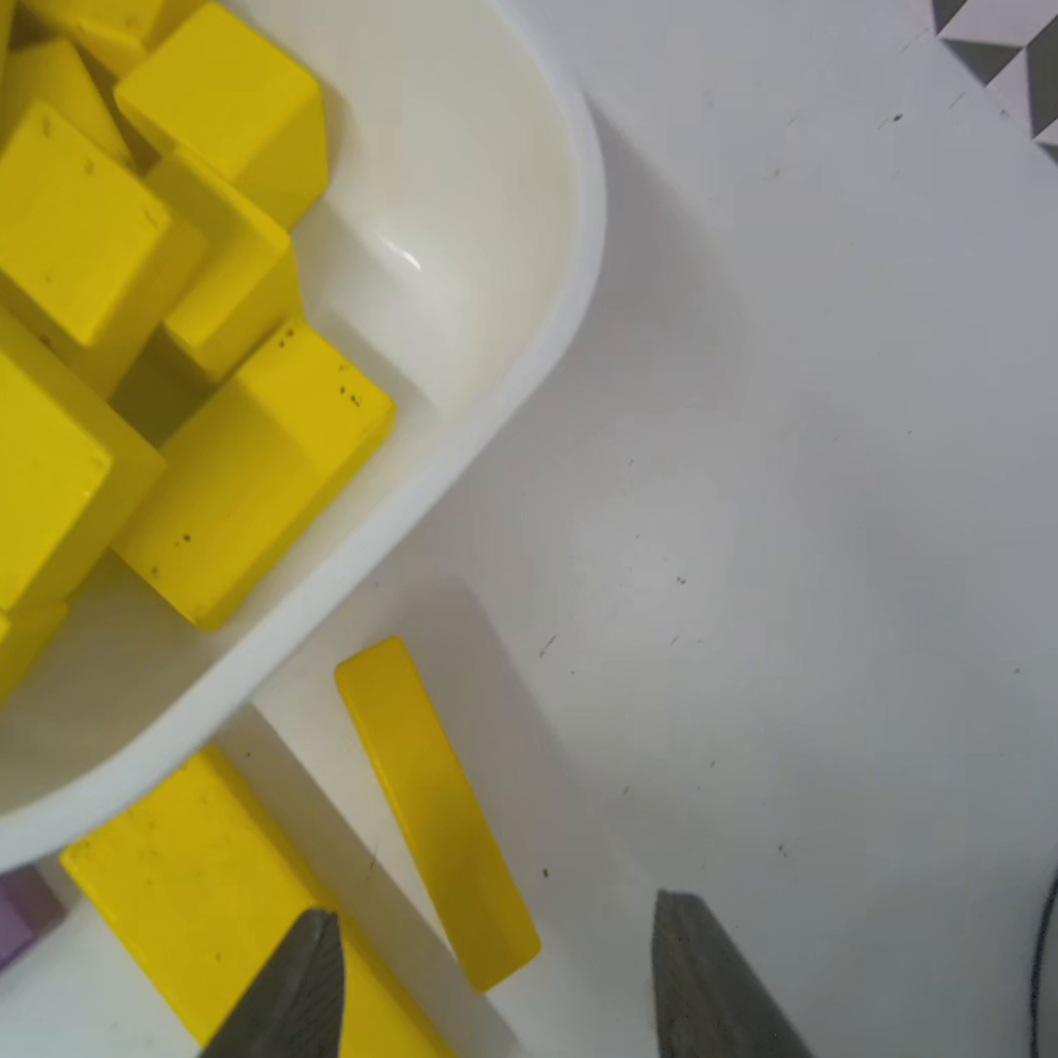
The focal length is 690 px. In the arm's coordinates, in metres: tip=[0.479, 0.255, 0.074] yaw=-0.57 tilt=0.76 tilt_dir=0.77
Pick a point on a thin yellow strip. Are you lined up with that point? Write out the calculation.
Thin yellow strip: at (432, 806)
Going straight down, the gripper lands at: (425, 879)
Gap right in the image ≈ 0.001 m
Gap up in the image ≈ 0.013 m
Image right, in the arm's axes = (cos(yaw), sin(yaw)) = (cos(-0.57), sin(-0.57)) = (0.842, -0.540)
Image up, in the arm's axes = (-sin(yaw), cos(yaw)) = (0.540, 0.842)
Move = gap right × image right + gap up × image up = 0.001 × (0.842, -0.540) + 0.013 × (0.540, 0.842) = (0.008, 0.010) m
New position = tip + move = (0.479, 0.255) + (0.008, 0.010) = (0.487, 0.265) m
Distance to move = √(0.008² + 0.010²) = 0.013 m
Lined up (within 0.02 m)? 0.013 < 0.02, so yes
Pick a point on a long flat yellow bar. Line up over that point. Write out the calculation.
Long flat yellow bar: at (205, 881)
Going straight down, the gripper lands at: (425, 879)
Gap right in the image ≈ -0.042 m
Gap up in the image ≈ -0.001 m
Image right, in the arm's axes = (cos(yaw), sin(yaw)) = (cos(-0.57), sin(-0.57)) = (0.842, -0.540)
Image up, in the arm's axes = (-sin(yaw), cos(yaw)) = (0.540, 0.842)
Move = gap right × image right + gap up × image up = -0.042 × (0.842, -0.540) + (-0.001) × (0.540, 0.842) = (-0.036, 0.022) m
New position = tip + move = (0.479, 0.255) + (-0.036, 0.022) = (0.443, 0.277) m
Distance to move = √((-0.036)² + 0.022²) = 0.042 m
Already lined up (within 0.02 m)? 0.042 ≥ 0.02, so no
